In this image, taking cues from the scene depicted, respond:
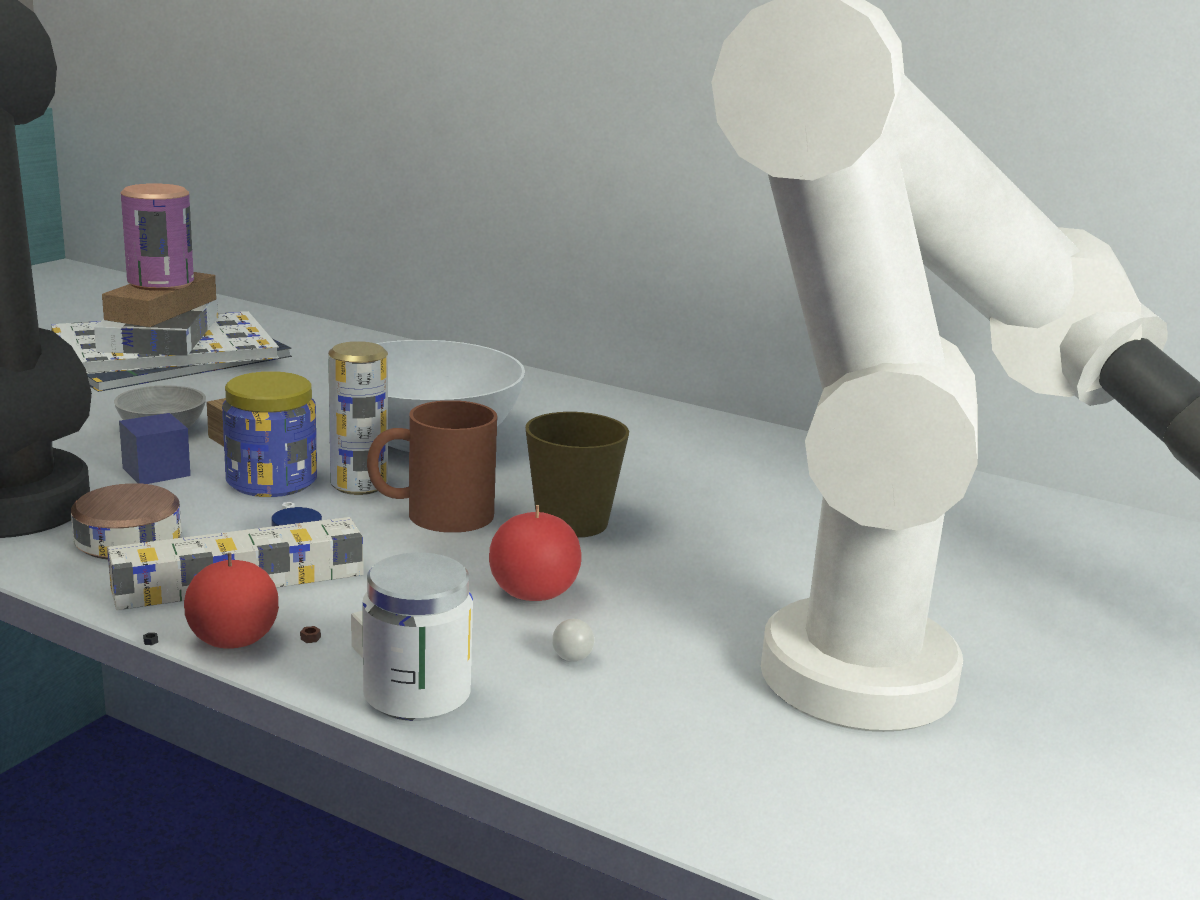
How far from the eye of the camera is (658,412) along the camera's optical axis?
148.4 cm

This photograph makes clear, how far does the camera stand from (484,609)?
1.03 m

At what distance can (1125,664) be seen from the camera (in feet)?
3.31

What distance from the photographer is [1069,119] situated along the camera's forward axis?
4.038 ft

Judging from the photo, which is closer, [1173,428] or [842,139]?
[842,139]

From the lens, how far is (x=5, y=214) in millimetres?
1043

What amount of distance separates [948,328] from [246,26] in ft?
3.16

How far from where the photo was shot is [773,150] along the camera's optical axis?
31.26 inches

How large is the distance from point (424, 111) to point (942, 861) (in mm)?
1112

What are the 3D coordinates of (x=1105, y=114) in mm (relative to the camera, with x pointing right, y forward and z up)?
(464, 1214, 308)

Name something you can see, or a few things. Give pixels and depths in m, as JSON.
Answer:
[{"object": "box", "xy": [267, 548], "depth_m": 1.028}]

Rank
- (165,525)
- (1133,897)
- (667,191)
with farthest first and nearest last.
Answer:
(667,191) → (165,525) → (1133,897)

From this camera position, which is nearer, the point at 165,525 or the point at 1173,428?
the point at 1173,428

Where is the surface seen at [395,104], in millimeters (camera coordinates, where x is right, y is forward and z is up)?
(-247, 1600, 417)

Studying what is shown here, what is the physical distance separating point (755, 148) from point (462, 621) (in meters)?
0.35

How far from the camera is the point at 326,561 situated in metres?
1.05

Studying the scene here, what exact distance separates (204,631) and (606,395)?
0.69m

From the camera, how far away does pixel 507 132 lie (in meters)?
1.53
